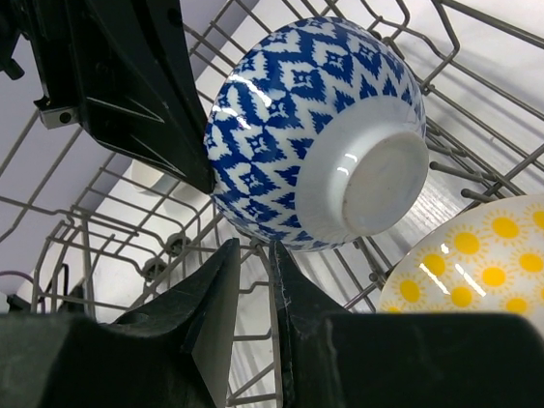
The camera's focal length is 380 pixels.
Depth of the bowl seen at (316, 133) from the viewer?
14.4 cm
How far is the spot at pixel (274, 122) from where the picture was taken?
14.5 cm
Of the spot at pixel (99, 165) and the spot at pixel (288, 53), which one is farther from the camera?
The spot at pixel (99, 165)
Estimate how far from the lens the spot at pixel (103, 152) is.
75.3 cm
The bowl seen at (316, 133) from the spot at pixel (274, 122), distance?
1.6 cm
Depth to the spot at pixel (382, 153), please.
14.7 cm
